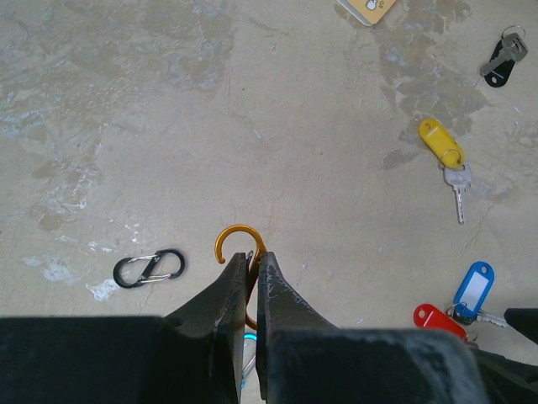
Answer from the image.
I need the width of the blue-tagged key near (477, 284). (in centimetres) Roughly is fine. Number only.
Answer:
2
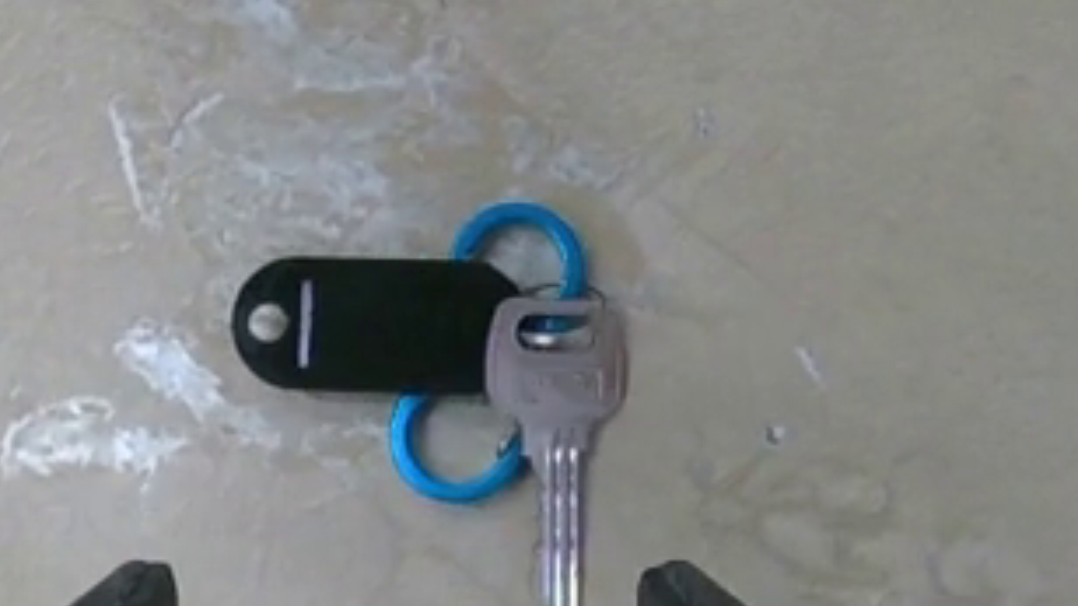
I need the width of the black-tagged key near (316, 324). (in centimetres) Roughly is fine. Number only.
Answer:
2
